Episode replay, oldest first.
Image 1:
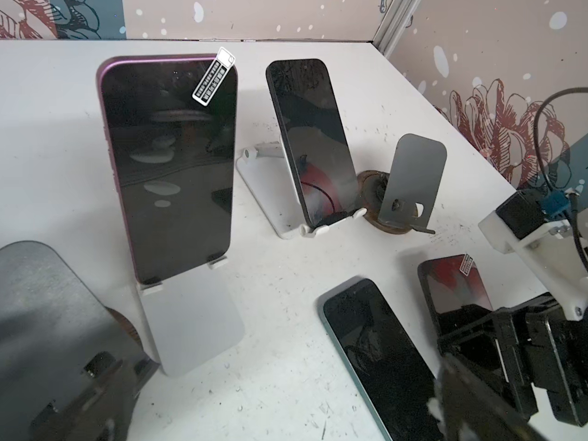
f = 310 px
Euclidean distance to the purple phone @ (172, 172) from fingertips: 12.9 centimetres
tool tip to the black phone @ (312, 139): 22.2 centimetres
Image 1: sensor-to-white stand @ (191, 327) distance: 24.8 centimetres
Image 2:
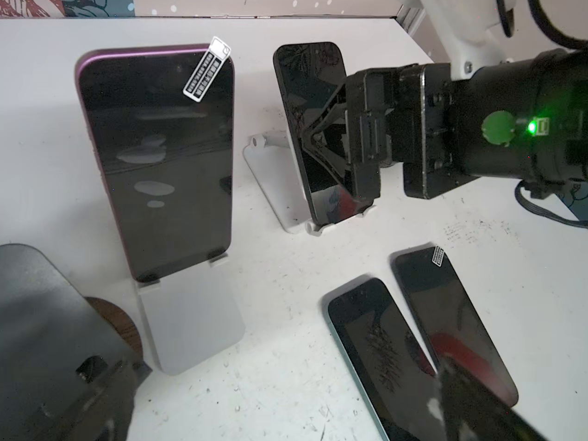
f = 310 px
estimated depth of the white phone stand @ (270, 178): 34.4 centimetres
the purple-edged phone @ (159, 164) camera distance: 16.9 centimetres
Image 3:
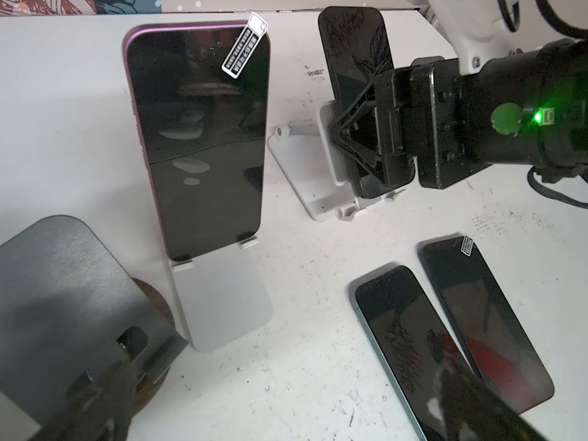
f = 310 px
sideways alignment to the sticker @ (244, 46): left 1.7 centimetres
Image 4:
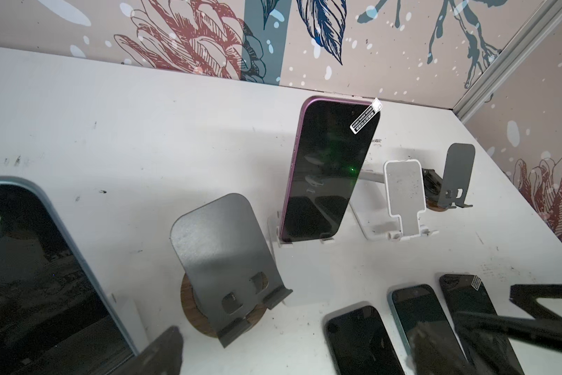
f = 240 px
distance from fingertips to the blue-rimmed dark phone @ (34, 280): 12.2 centimetres
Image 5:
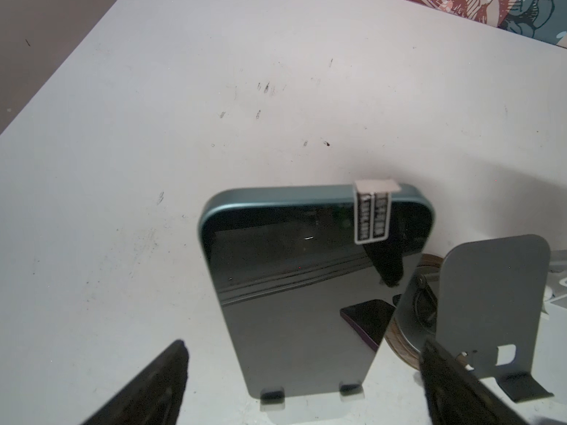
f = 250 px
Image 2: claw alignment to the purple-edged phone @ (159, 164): left 6.5 centimetres and up 2.5 centimetres
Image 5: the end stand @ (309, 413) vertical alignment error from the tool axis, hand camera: down 12.8 centimetres
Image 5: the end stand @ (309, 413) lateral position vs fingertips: right 0.7 centimetres
